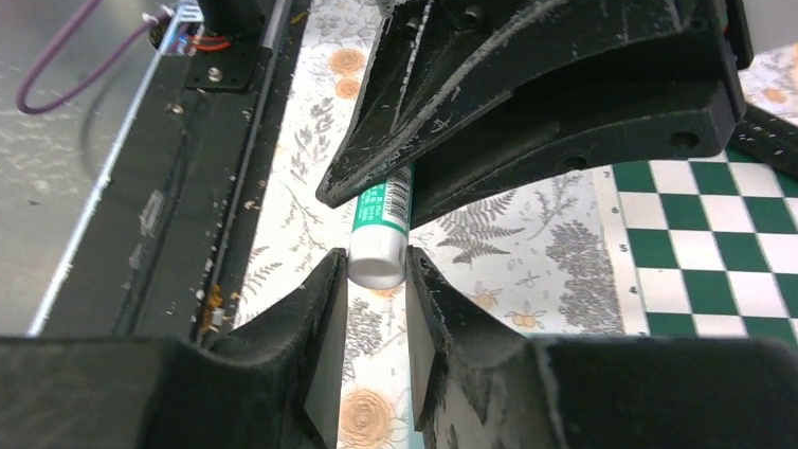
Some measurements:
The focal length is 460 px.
Q: longest dimension the glue stick
[a] 24 mm
[b] 54 mm
[c] 36 mm
[d] 16 mm
A: [c]
Q: Grasp planning: width of the glue stick? [mm]
A: 18 mm
